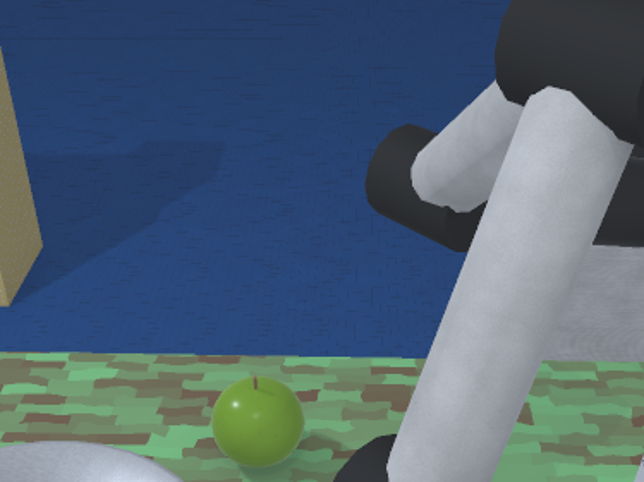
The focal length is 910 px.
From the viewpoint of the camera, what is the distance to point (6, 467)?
1.982 ft

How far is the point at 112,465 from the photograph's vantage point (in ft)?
1.979

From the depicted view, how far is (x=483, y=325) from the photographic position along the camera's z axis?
0.382 m

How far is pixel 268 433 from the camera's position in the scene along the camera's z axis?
59.5 centimetres

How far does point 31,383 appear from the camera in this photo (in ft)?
2.327

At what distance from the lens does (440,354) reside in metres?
0.397

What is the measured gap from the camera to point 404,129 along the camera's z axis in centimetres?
57.5

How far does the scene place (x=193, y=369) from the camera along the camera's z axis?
2.370 ft
